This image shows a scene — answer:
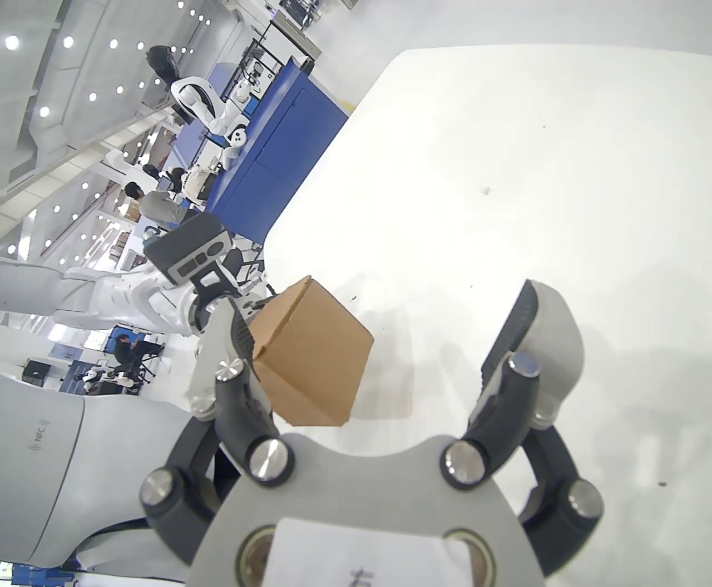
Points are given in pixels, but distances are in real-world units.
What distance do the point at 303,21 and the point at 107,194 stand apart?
468.7cm

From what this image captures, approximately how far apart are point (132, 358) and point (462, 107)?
204.71 inches

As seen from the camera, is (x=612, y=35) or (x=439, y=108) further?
(x=612, y=35)

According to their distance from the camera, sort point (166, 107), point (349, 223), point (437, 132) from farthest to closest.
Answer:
1. point (166, 107)
2. point (349, 223)
3. point (437, 132)

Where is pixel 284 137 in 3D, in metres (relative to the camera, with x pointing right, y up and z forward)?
(-0.283, 0.493, 0.906)

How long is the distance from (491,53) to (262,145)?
781 mm

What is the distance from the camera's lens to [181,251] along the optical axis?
0.216 metres

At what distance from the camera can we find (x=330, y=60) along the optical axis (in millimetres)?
3953

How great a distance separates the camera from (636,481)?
0.419 ft

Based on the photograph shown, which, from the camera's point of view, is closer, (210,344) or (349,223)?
(210,344)

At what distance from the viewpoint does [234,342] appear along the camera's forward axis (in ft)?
0.306

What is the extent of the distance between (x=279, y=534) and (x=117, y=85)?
22.621 ft

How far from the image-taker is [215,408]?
7.2 cm

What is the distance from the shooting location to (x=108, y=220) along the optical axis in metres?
4.436

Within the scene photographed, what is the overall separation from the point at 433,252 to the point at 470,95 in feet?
0.775

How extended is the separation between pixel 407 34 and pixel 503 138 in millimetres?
3138

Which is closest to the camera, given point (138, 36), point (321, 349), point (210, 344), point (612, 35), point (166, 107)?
point (210, 344)

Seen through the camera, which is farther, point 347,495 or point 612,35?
point 612,35

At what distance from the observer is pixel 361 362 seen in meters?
0.223

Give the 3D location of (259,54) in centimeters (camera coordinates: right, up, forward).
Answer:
(-150.6, 314.4, 352.6)

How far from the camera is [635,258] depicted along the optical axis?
0.549 feet

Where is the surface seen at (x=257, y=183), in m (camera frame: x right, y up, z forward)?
(-0.407, 0.360, 0.979)

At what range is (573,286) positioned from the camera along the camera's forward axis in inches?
7.36
